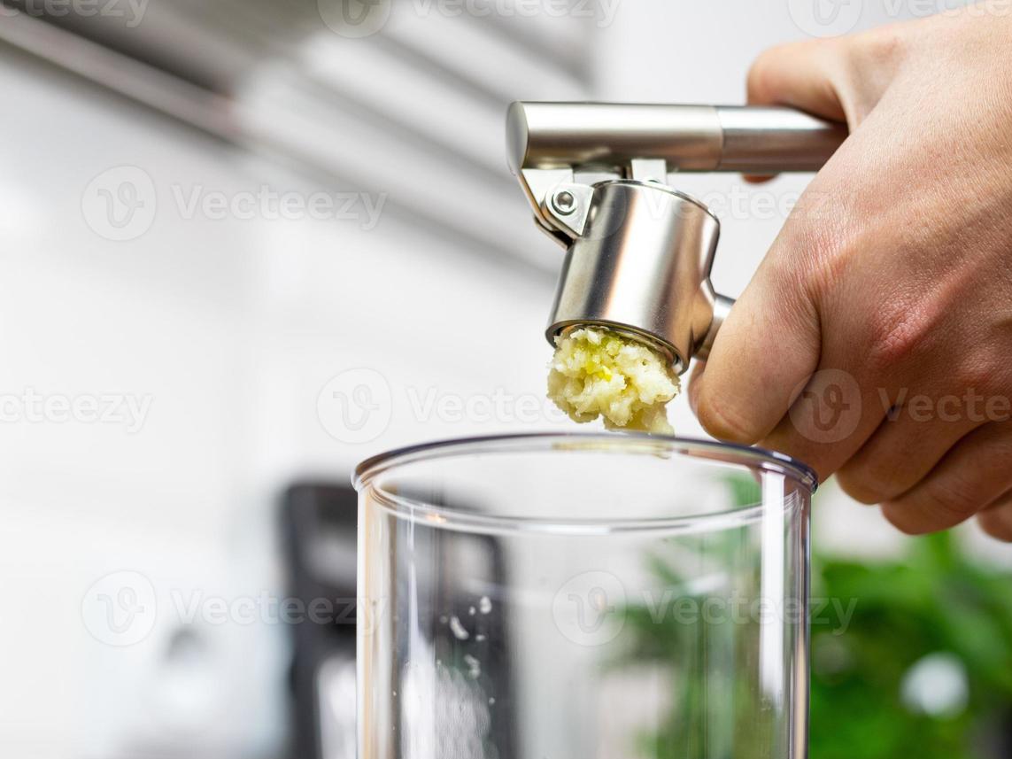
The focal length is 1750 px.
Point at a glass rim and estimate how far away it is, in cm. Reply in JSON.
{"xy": [562, 439], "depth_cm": 30.3}
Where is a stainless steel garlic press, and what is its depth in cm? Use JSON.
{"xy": [642, 208], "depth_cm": 36.0}
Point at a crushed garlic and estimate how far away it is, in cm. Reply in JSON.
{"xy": [612, 381], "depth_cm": 35.2}
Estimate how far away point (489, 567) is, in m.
0.312
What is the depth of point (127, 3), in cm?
53.7
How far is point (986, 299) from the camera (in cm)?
36.1
